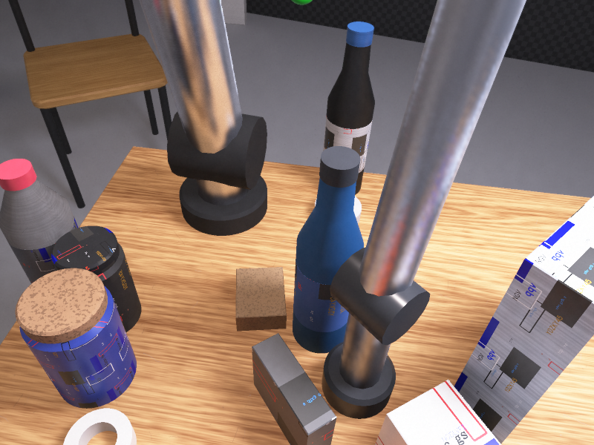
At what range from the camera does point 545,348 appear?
33.7 centimetres

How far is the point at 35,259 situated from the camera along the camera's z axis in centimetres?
45.8

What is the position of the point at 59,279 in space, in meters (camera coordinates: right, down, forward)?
(-0.199, 0.048, 0.400)

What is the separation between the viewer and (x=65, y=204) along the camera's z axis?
46.3 cm

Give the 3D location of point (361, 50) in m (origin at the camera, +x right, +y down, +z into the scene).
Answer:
(0.073, -0.196, 0.544)

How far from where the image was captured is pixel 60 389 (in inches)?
16.75

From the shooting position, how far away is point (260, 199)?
2.031ft

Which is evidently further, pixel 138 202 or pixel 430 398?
pixel 138 202

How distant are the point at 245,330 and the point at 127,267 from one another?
0.459ft

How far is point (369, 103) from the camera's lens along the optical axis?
0.586 meters

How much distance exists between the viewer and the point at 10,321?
1.458 metres

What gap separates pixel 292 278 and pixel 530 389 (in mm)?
282

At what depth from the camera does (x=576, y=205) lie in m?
0.684

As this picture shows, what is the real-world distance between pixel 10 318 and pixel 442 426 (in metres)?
1.481

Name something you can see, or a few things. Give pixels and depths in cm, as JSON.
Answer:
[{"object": "box", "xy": [260, 299], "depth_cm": 51.5}, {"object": "jar", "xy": [77, 337], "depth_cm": 37.6}, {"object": "bottle", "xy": [353, 97], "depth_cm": 57.5}]

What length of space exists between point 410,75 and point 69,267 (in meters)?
2.587

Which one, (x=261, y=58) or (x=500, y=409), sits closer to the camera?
(x=500, y=409)

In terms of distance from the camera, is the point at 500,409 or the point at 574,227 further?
the point at 500,409
